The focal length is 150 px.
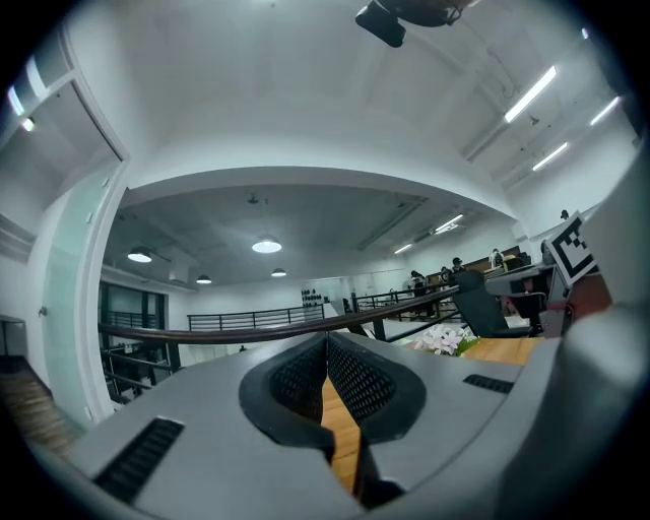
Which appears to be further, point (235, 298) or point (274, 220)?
point (235, 298)

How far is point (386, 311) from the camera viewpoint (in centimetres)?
100.1

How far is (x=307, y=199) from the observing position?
3.620m

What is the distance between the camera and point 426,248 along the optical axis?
21.160 ft

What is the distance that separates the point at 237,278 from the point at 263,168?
18.773ft

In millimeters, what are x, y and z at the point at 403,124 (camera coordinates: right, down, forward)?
(1392, -2383, 2075)

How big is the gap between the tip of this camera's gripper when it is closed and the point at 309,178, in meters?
1.446

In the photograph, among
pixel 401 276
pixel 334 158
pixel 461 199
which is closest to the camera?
pixel 334 158

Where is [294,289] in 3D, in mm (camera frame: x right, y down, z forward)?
(-1421, 1476, 6572)

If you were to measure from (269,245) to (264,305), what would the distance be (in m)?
4.397

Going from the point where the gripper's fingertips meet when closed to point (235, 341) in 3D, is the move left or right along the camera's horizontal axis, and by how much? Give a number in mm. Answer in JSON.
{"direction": "left", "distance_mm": 528}

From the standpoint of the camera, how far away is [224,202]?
3.073 metres

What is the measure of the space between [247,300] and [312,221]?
435.3 cm

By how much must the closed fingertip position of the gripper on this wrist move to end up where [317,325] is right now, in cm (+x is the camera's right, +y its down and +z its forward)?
(-6.0, 34.8, 73.4)

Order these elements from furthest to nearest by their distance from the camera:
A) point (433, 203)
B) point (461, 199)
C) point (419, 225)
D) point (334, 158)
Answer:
point (419, 225), point (433, 203), point (461, 199), point (334, 158)

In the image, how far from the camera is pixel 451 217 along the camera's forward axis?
4.640 meters

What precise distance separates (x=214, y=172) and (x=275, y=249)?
1918mm

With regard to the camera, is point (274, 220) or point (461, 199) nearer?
point (461, 199)

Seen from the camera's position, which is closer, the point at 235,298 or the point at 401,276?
the point at 235,298

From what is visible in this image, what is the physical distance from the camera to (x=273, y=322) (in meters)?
6.288

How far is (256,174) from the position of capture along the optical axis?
1155mm

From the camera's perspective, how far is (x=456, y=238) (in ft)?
17.446

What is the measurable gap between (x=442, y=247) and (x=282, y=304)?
24.285 ft

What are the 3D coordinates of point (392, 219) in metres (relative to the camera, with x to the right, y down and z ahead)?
(2.359, -1.308, 5.149)

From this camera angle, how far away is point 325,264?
650.8 centimetres

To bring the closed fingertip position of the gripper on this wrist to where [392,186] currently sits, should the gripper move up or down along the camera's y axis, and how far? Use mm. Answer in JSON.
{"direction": "up", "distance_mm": 849}

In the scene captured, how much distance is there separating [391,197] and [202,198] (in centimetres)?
477.5
